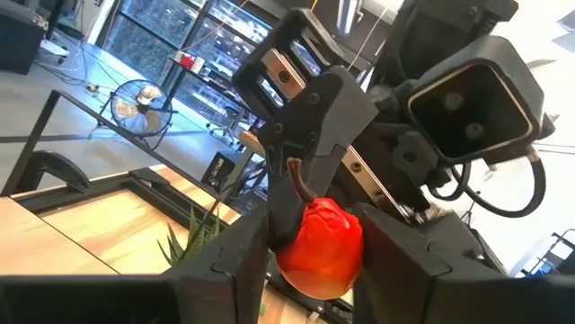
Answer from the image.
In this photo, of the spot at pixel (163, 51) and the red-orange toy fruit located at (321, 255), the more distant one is the spot at pixel (163, 51).
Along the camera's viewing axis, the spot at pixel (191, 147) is 11.1 ft out.
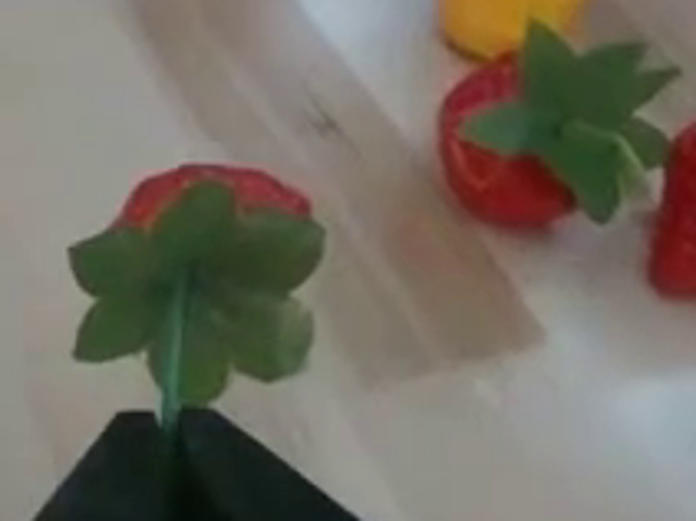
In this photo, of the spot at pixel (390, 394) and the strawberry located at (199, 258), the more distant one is the spot at pixel (390, 394).
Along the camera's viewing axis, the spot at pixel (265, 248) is 0.4 ft out.
